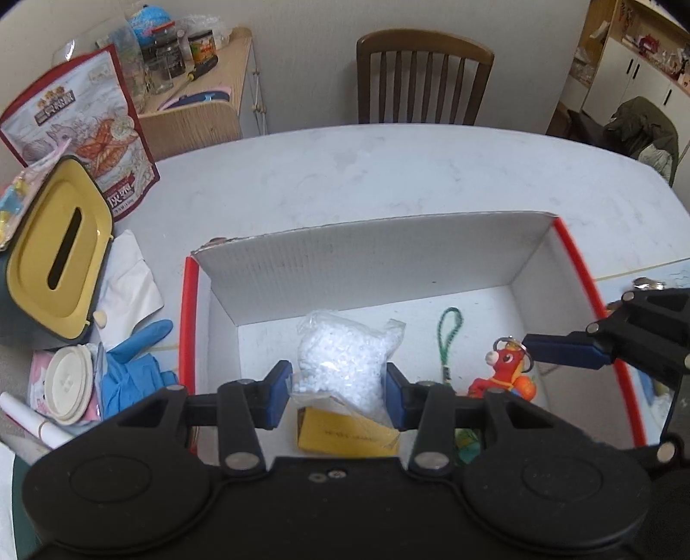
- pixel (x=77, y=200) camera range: 0.245 meters
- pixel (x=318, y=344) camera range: 0.148 meters
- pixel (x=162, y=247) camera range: 0.316 meters
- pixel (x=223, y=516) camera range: 0.044 meters
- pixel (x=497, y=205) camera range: 0.350 meters
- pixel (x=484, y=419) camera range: 0.080 meters
